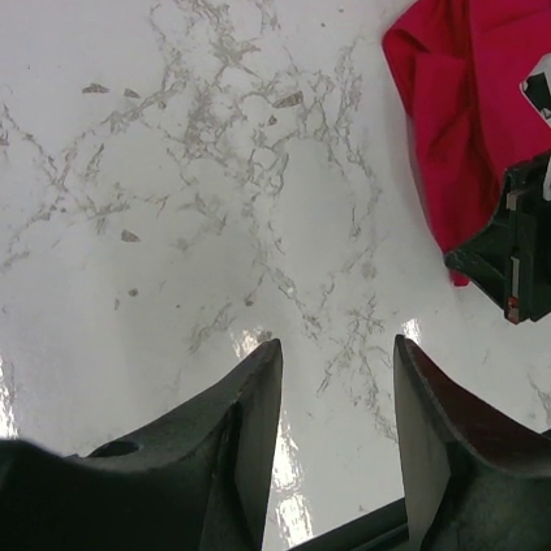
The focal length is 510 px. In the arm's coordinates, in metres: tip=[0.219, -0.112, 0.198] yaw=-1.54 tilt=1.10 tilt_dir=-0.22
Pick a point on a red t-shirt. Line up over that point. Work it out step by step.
Red t-shirt: at (491, 87)
Going straight down, the gripper lands at: (205, 359)
Error right in the image ≈ 0.229 m
Error up in the image ≈ 0.231 m
Image right, in the arm's axes = (cos(yaw), sin(yaw)) = (cos(-1.54), sin(-1.54)) = (0.031, -1.000)
Image up, in the arm's axes = (-sin(yaw), cos(yaw)) = (1.000, 0.031)
Move = error right × image right + error up × image up = 0.229 × (0.031, -1.000) + 0.231 × (1.000, 0.031) = (0.238, -0.222) m
New position = tip + move = (0.219, -0.112) + (0.238, -0.222) = (0.457, -0.334) m
Length of the move = √(0.238² + (-0.222)²) = 0.325 m
Lined up already (within 0.02 m)? 0.325 ≥ 0.02, so no
